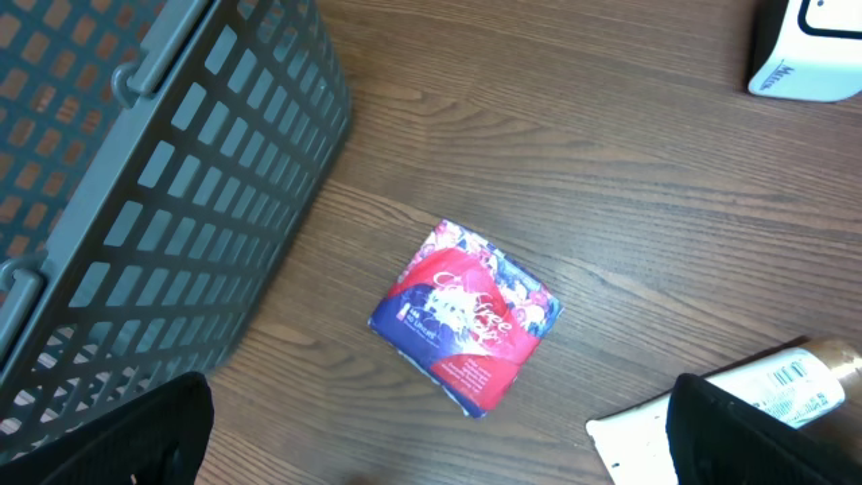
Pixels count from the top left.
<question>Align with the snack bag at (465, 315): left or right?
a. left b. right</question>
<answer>b</answer>
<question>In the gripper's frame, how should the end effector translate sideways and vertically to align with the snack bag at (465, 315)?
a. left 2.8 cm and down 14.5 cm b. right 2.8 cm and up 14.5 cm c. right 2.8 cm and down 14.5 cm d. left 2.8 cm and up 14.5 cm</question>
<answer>c</answer>
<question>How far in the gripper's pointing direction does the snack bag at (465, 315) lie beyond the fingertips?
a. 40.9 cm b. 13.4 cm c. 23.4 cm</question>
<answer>c</answer>
